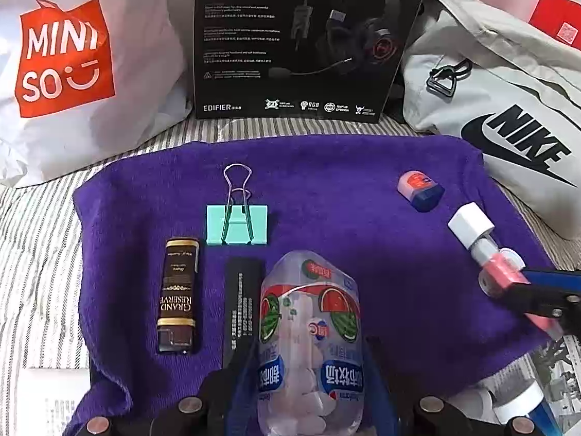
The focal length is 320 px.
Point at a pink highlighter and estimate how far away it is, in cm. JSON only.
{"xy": [470, 224], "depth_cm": 23.3}
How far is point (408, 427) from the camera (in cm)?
7.0
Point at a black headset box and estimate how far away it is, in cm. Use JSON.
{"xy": [307, 0], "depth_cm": 20.6}
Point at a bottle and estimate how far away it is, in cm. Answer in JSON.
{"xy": [310, 377], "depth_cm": 8.9}
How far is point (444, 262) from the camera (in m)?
0.235
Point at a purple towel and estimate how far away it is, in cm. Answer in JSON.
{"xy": [333, 198], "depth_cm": 25.1}
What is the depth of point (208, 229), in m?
0.205
